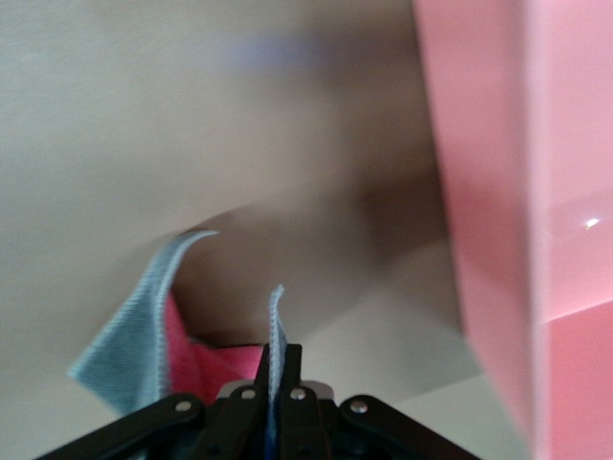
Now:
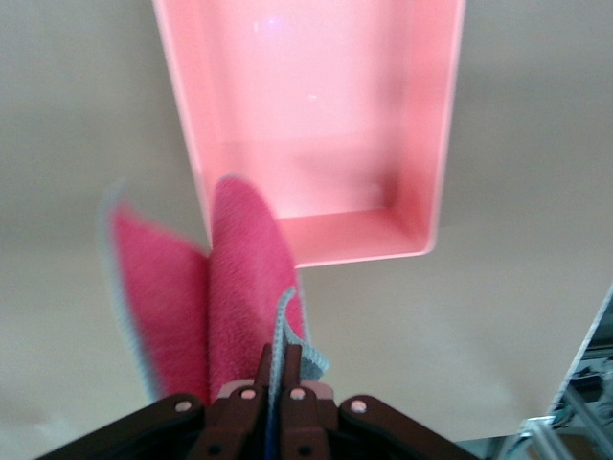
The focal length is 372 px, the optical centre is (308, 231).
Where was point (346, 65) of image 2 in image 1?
out of view
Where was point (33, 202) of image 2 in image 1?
hidden
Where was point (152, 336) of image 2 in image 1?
moved
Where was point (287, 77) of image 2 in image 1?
[579, 99]
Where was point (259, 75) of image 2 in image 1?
[526, 109]
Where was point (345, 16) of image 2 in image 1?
out of view
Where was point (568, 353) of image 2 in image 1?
out of view
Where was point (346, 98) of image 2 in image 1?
out of view
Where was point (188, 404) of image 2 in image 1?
on the gripper
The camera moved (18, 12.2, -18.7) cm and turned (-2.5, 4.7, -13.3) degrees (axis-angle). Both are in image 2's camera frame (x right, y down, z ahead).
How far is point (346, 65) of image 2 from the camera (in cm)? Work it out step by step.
In image 1: out of view, so can't triangulate
Estimated depth ≈ 41.4 cm
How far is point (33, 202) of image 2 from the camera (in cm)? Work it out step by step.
In image 1: hidden, so can't triangulate
Estimated depth ≈ 45.7 cm
